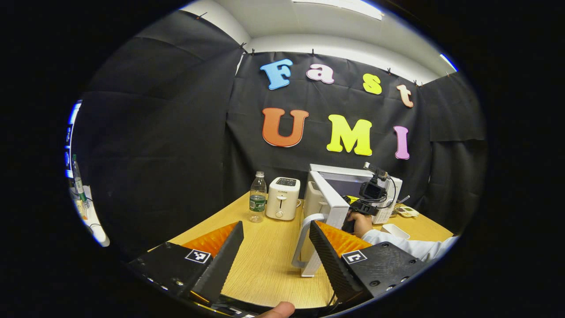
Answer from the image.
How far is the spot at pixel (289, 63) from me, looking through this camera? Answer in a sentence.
The depth is 87.1 cm.

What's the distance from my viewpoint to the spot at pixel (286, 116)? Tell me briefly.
Depth: 89.9 cm.

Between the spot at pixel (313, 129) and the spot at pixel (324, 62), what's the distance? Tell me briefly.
Approximately 69.9 cm.

